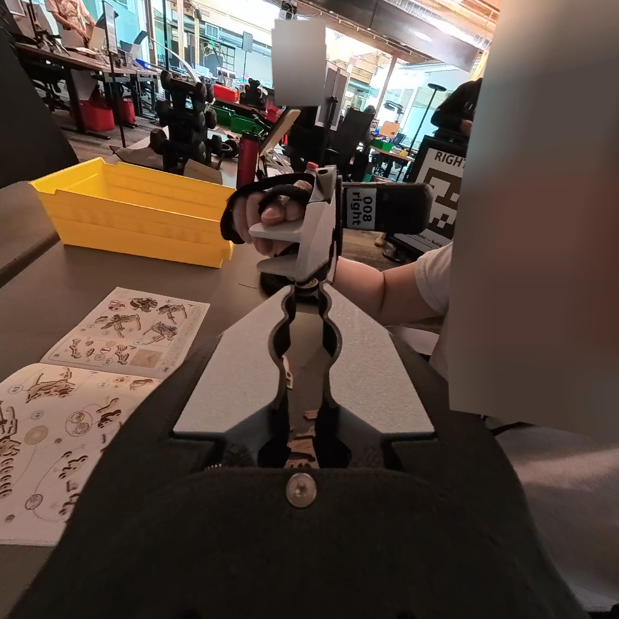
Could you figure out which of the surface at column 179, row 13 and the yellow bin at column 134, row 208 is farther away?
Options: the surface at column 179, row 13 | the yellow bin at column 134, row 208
the surface at column 179, row 13

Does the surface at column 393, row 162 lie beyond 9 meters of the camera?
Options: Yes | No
No

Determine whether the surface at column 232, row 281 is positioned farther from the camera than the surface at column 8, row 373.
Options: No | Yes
Yes

